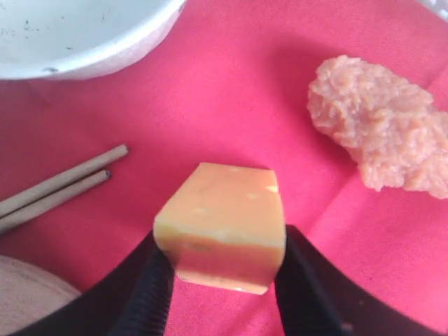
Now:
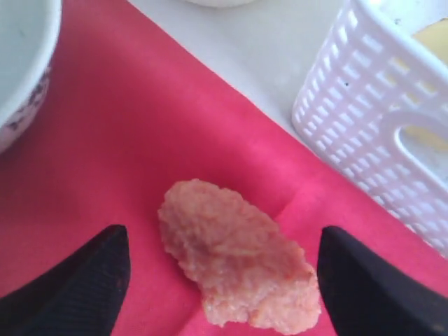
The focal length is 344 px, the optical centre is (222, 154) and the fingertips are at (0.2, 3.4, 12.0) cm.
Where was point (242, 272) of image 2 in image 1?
[407, 133]
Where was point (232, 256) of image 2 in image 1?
[396, 119]
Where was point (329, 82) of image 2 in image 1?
out of view
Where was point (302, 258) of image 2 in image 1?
out of view
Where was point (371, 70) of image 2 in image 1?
out of view
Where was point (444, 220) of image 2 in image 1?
out of view
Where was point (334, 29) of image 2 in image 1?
out of view
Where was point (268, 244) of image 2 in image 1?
[428, 109]
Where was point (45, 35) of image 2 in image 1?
out of view
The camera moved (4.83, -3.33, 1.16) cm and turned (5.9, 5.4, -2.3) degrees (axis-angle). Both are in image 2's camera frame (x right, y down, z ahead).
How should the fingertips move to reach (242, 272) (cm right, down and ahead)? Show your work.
In image 1: (407, 133)
Lens distortion: small
Without the rotation = (407, 133) rotated by (-5.9, -5.4, 2.3) degrees = (367, 175)
Shift in x = 367 - 242 = 125 px
Pixels from centre = 367 - 222 = 145 px
Depth = (focal length * move right - pixels from centre * move ahead) / shift = (344 * 4.83 - 145 * 1.16) / 125 = (1661.52 - 168.2) / 125 = 1493.32 / 125 = 11.9 cm
Right of the camera = (x - centre x) * depth / focal length = (242 - 222) * 11.9 / 344 = 0.7 cm
Down from the camera = (y - centre y) * depth / focal length = (272 - 154) * 11.9 / 344 = 4.1 cm
Offset = (right, down, depth) - fingertips = (0.7, 4.1, 11.9) - (0.2, 3.4, 12.0) = (0.5, 0.7, -0.1) cm
Would closing now pinch that exact spot? yes
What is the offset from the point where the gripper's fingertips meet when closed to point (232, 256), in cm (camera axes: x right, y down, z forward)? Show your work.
In image 1: (396, 119)
Lens distortion: small
Without the rotation = (396, 119) rotated by (-5.9, -5.4, 2.3) degrees = (357, 161)
Shift in x = 357 - 232 = 125 px
Pixels from centre = 357 - 222 = 135 px
Depth = (focal length * move right - pixels from centre * move ahead) / shift = (344 * 4.83 - 135 * 1.16) / 125 = (1661.52 - 156.6) / 125 = 1504.92 / 125 = 12.0 cm
Right of the camera = (x - centre x) * depth / focal length = (232 - 222) * 12.0 / 344 = 0.3 cm
Down from the camera = (y - centre y) * depth / focal length = (256 - 154) * 12.0 / 344 = 3.6 cm
Offset = (right, down, depth) - fingertips = (0.3, 3.6, 12.0) - (0.2, 3.4, 12.0) = (0.1, 0.2, 0.0) cm
Would closing now pinch that exact spot? yes
